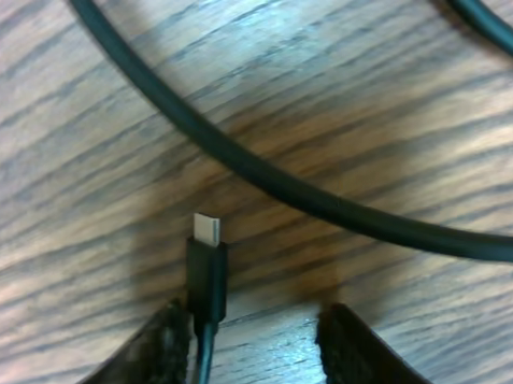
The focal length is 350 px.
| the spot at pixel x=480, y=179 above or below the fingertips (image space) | above |
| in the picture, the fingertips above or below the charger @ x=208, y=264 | below |
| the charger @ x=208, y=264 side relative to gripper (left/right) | left |
